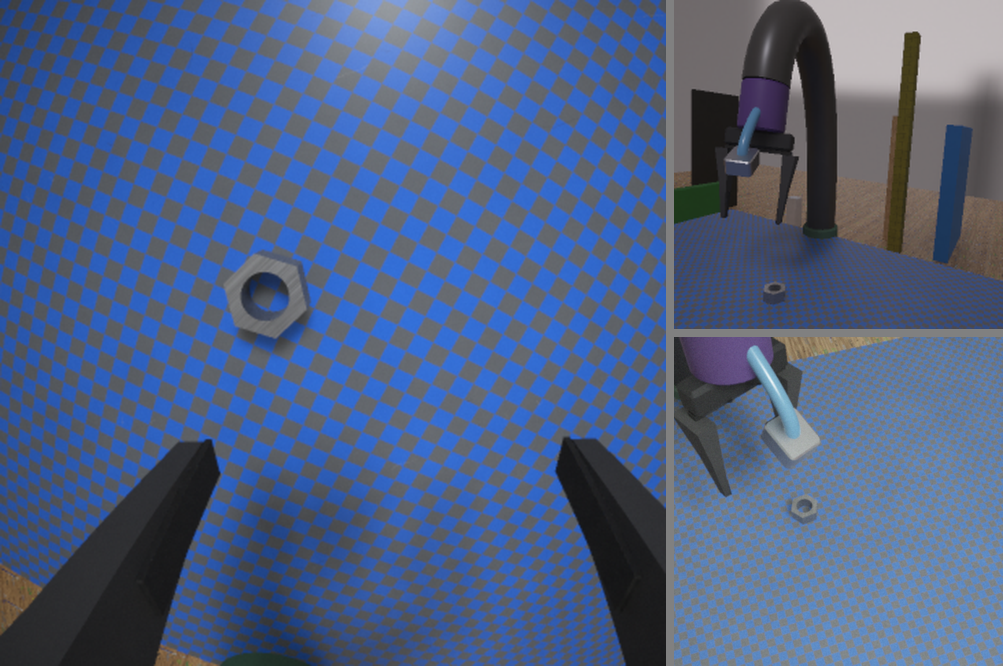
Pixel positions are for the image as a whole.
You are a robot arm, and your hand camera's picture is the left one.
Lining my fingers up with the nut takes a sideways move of fifty-eight millimetres to the left.
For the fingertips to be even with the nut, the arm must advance one hundred four millimetres.
